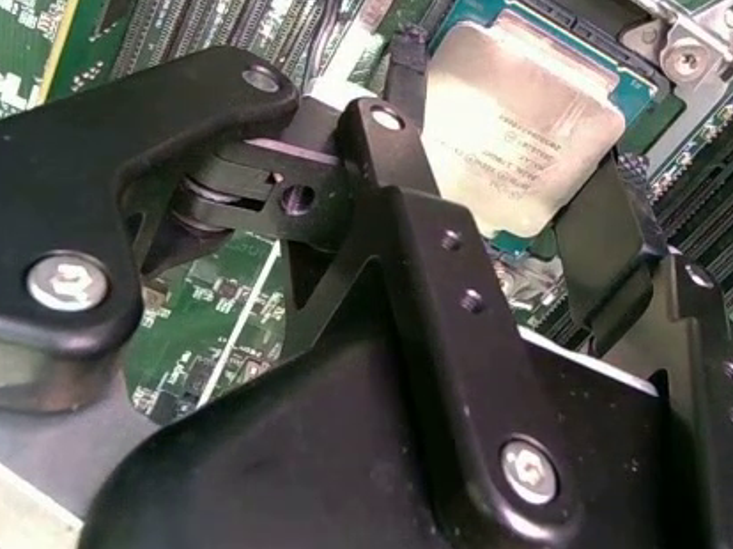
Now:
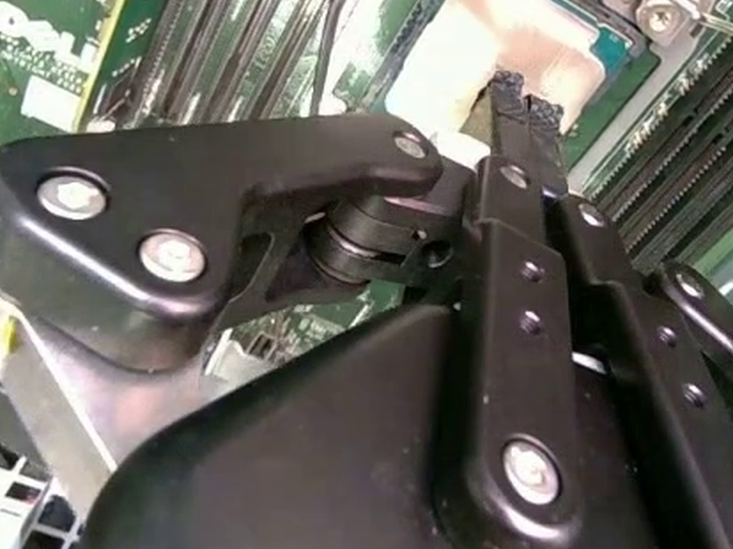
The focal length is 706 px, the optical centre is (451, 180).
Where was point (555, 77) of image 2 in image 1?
[567, 128]
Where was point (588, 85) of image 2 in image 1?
[606, 138]
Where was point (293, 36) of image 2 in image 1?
hidden
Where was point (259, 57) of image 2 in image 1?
hidden
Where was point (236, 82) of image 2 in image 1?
hidden
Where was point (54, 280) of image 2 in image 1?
moved
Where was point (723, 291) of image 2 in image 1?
out of view
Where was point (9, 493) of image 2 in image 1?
out of view
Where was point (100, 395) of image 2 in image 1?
on the gripper
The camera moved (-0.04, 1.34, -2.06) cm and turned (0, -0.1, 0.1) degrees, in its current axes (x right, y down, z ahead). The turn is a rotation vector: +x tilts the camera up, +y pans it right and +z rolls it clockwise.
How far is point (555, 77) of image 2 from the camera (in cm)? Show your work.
Match in image 1: (567, 128)
Lens distortion: small
Without the rotation = (567, 128) rotated by (0, 0.1, -0.1) degrees = (568, 128)
Parallax in y = 128 - 77 = 51 px
Pixels from centre = 128 - 180 = -52 px
Depth = (focal length × move down - pixels from centre × move ahead) / parallax = (706 × 1.34 - (-52) × (-2.06)) / 51 = (946.04 - 107.12) / 51 = 838.92 / 51 = 16.4 cm
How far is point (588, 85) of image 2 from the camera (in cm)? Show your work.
Match in image 1: (606, 138)
Lens distortion: small
Without the rotation = (606, 138) rotated by (0, 0.1, -0.1) degrees = (607, 138)
Parallax in y = 138 - 85 = 53 px
Pixels from centre = 138 - 180 = -42 px
Depth = (focal length × move down - pixels from centre × move ahead) / parallax = (706 × 1.34 - (-42) × (-2.06)) / 53 = (946.04 - 86.52) / 53 = 859.52 / 53 = 16.2 cm
